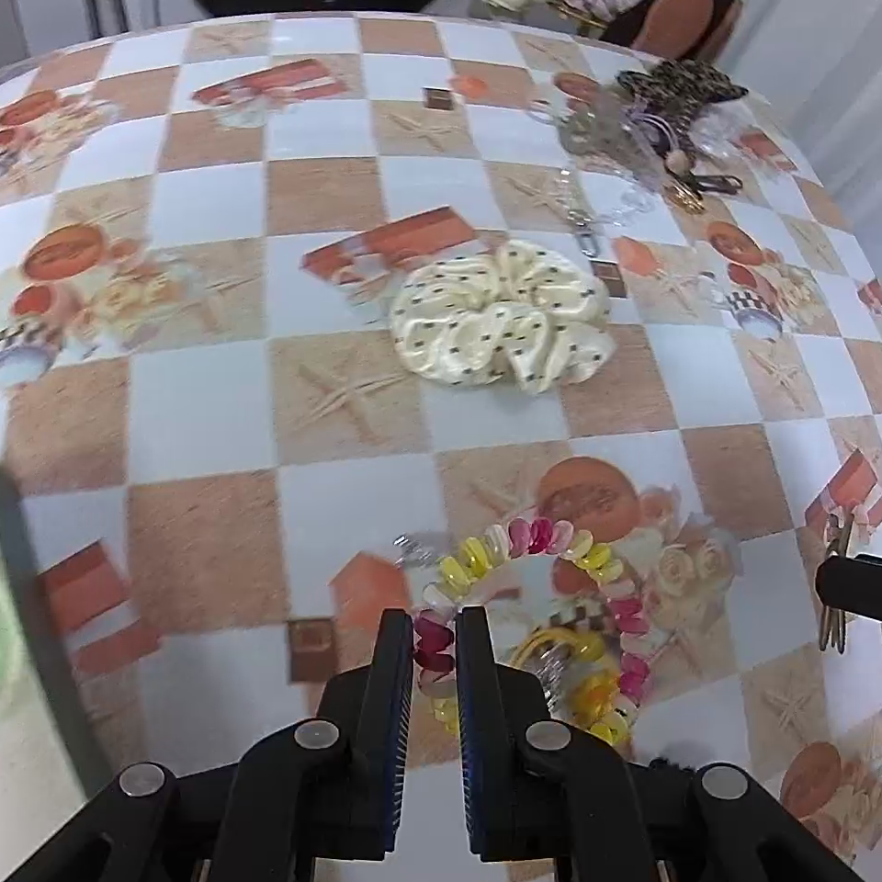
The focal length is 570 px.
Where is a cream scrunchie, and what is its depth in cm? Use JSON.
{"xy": [518, 313], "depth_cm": 23.0}
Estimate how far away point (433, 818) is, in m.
0.196
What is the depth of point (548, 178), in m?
0.323
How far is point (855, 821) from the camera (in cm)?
22.1
